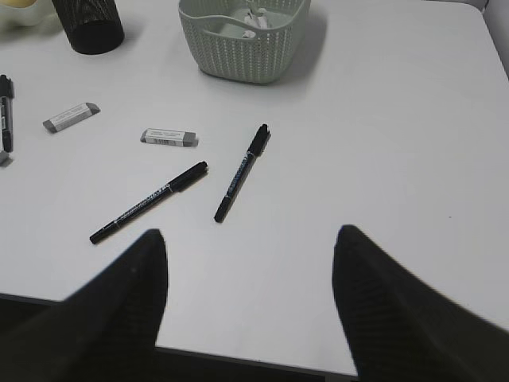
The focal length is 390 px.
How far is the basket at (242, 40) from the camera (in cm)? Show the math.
Real span: about 14.1 cm
Opposite edges: (187, 42), (299, 42)
Span in pixels = 299 - 187 = 112 px
Depth = focal length * real span / span in pixels = 390 * 14.1 / 112 = 49.1 cm
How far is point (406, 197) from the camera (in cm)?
40.6
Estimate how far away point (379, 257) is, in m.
0.098
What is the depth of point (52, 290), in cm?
35.0
